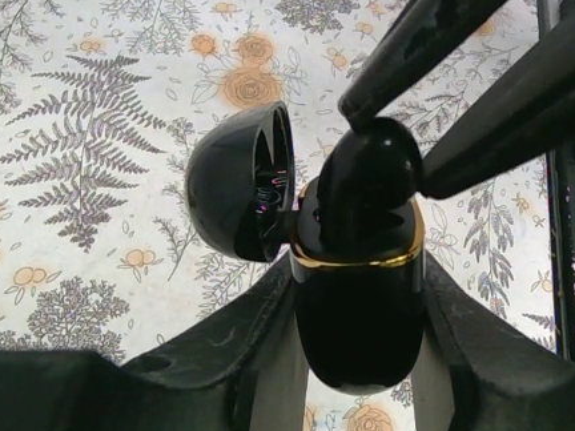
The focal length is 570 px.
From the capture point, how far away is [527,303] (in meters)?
0.364

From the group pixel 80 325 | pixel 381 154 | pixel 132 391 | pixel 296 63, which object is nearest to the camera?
pixel 132 391

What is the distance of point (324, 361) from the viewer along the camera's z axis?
92 millimetres

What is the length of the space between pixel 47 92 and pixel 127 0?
0.106 meters

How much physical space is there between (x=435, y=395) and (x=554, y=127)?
45 mm

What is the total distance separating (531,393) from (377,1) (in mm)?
499

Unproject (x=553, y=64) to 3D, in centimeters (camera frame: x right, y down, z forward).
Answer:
(3.8, -2.2, 7.7)

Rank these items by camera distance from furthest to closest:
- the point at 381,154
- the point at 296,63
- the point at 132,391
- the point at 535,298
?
the point at 296,63 → the point at 535,298 → the point at 381,154 → the point at 132,391

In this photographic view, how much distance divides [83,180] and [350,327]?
1.073ft

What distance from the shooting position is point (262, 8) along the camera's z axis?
475mm

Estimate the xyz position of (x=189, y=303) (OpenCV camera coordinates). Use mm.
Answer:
(-55, 51, 349)

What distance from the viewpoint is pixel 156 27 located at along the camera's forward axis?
0.453 meters

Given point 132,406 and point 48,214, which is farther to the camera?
point 48,214

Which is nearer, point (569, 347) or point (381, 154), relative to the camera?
point (381, 154)

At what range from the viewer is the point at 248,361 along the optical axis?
0.077 meters

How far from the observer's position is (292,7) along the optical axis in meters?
0.480

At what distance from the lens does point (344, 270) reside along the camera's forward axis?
85 mm

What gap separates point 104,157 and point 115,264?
0.253ft

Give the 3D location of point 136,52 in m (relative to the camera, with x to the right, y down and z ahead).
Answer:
(-0.111, -0.122, 0.440)

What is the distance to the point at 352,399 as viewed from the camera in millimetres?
328

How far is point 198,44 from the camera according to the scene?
44.8 cm

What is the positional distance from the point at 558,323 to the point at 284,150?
0.324 meters

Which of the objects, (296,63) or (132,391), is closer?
(132,391)
